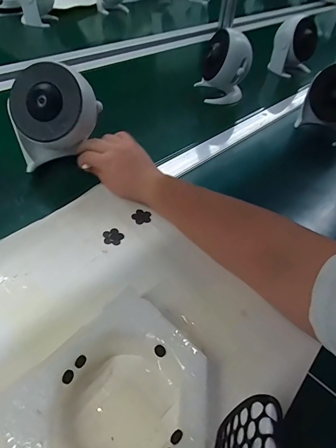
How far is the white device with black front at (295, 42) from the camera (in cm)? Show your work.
Edge pixels: (302, 14), (286, 78)
Physical span ≈ 18.1 cm
Span in the image = sqrt((302 - 286)^2 + (78 - 14)^2) = 66 px
Focal length ≈ 320 px
Depth = focal length * physical span / span in the image = 320 * 18.1 / 66 = 87.8 cm
